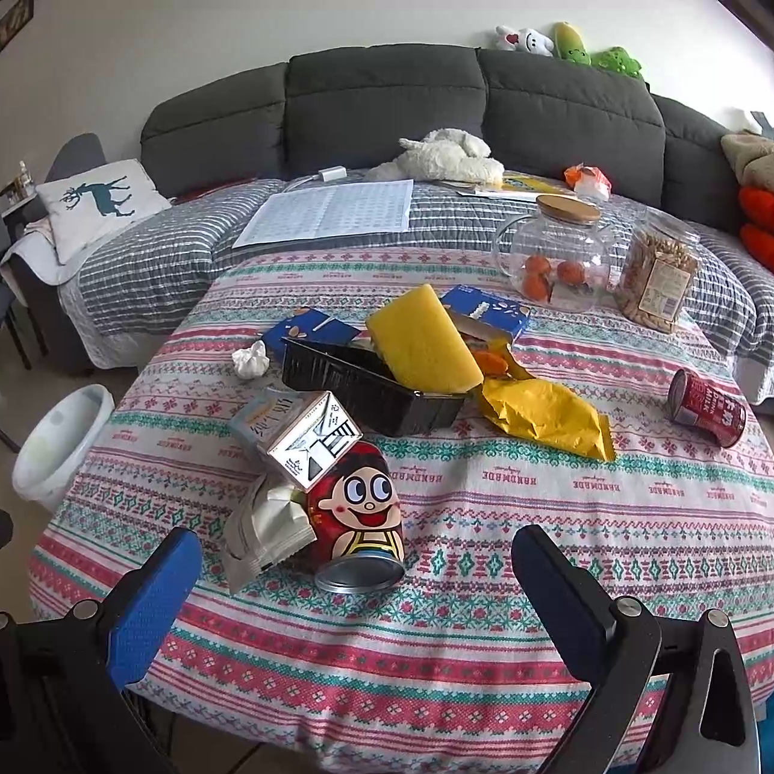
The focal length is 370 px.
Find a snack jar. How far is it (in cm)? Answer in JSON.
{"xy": [558, 265], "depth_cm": 36.6}
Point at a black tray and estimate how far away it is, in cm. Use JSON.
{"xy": [357, 376], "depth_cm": 21.9}
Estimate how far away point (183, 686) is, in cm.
16.7
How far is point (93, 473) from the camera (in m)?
0.295
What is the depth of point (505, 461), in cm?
25.6
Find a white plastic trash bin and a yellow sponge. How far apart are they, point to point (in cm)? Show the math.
White plastic trash bin: at (56, 447), depth ≈ 41.6 cm
Yellow sponge: at (424, 352), depth ≈ 26.6 cm
Offset across the image ≈ 50.4 cm
Depth offset = 41.6 - 26.6 = 15.0 cm
Straight-line distance = √(offset across the image² + depth offset²) = √(50.4² + 15.0²) = 52.6 cm
